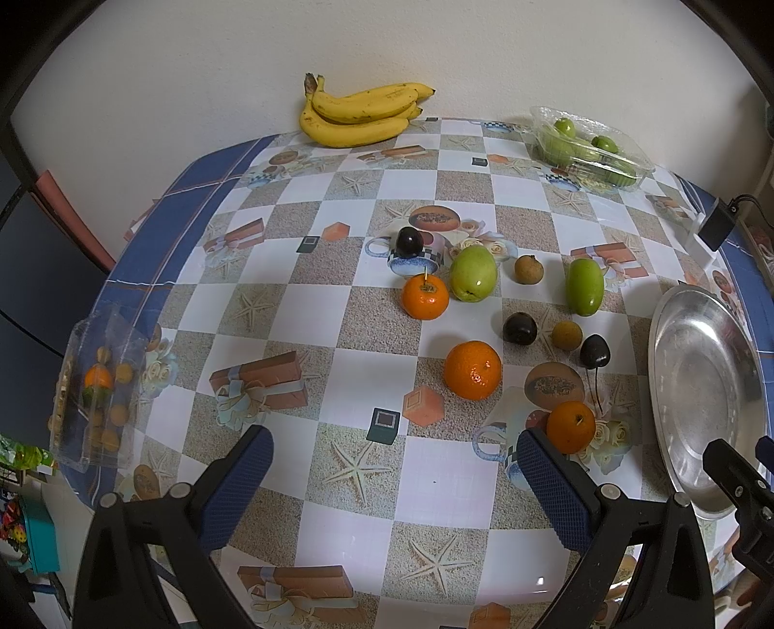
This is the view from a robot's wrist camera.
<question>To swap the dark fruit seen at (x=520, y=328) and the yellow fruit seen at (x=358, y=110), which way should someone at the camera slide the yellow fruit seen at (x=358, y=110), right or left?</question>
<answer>right</answer>
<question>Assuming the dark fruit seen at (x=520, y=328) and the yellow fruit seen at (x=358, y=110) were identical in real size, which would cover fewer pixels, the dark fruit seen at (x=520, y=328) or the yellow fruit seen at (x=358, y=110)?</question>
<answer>the yellow fruit</answer>
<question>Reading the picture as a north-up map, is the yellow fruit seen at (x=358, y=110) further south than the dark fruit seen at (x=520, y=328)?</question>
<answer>no</answer>
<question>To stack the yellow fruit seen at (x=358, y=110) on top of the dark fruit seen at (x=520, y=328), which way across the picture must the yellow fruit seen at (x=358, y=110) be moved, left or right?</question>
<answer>right</answer>
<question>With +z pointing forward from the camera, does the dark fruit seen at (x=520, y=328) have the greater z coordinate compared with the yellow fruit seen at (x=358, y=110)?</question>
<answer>no</answer>
